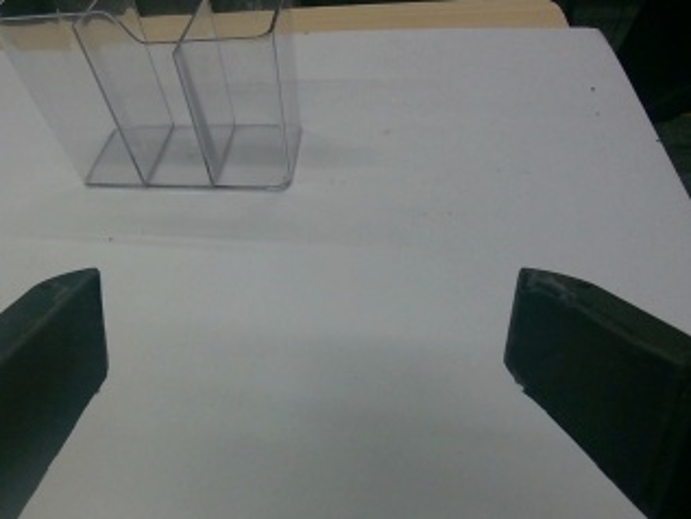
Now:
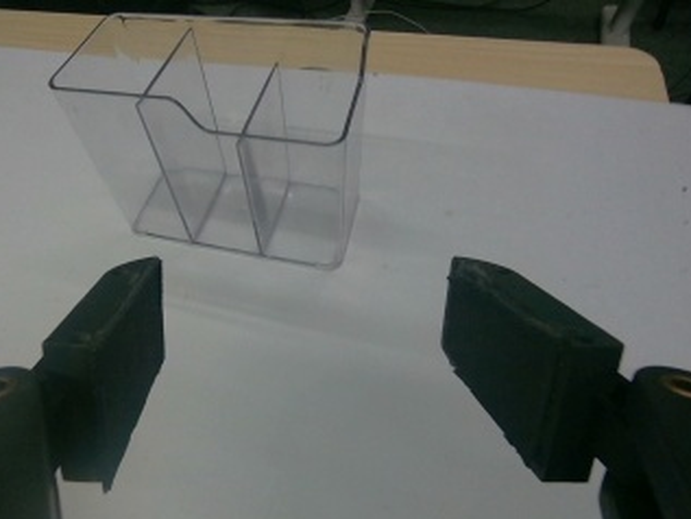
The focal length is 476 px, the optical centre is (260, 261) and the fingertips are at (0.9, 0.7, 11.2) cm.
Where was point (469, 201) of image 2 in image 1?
[405, 120]
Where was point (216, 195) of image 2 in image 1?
[166, 142]
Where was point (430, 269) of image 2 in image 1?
[378, 179]
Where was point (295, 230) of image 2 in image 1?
[244, 162]
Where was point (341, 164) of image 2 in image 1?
[272, 64]
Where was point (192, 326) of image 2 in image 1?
[149, 258]
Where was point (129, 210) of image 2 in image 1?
[82, 166]
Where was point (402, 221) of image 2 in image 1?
[345, 144]
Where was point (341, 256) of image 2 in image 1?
[289, 177]
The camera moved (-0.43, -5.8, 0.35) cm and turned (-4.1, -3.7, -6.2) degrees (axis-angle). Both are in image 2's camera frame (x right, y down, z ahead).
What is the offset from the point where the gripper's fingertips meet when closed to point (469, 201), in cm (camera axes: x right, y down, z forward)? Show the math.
Match in image 1: (405, 120)
Lens distortion: small
Without the rotation = (405, 120) rotated by (4.1, 3.7, 6.2) degrees = (460, 97)
Parallax in y = 97 - 201 = -104 px
Pixels from centre = 97 - 261 = -164 px
Depth = (focal length * move down - pixels from centre * move ahead) / parallax = (476 * (-5.8) - (-164) * 0.35) / (-104) = (-2760.8 - (-57.4)) / (-104) = -2703.4 / (-104) = 26.0 cm
Right of the camera = (x - centre x) * depth / focal length = (469 - 260) * 26.0 / 476 = 11.4 cm
Down from the camera = (y - centre y) * depth / focal length = (201 - 261) * 26.0 / 476 = -3.3 cm
Offset = (right, down, depth) - fingertips = (11.4, -3.3, 26.0) - (0.9, 0.7, 11.2) = (10.5, -4.0, 14.8) cm
Would closing now pinch that exact spot? no
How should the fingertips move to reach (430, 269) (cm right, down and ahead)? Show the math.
Match in image 1: (378, 179)
Lens distortion: small
Without the rotation = (378, 179) rotated by (4.1, 3.7, 6.2) degrees = (424, 157)
Parallax in y = 157 - 269 = -112 px
Pixels from centre = 157 - 261 = -104 px
Depth = (focal length * move down - pixels from centre * move ahead) / parallax = (476 * (-5.8) - (-104) * 0.35) / (-112) = (-2760.8 - (-36.4)) / (-112) = -2724.4 / (-112) = 24.3 cm
Right of the camera = (x - centre x) * depth / focal length = (430 - 260) * 24.3 / 476 = 8.7 cm
Down from the camera = (y - centre y) * depth / focal length = (269 - 261) * 24.3 / 476 = 0.4 cm
Offset = (right, down, depth) - fingertips = (8.7, 0.4, 24.3) - (0.9, 0.7, 11.2) = (7.8, -0.3, 13.1) cm
Would closing now pinch that exact spot? no
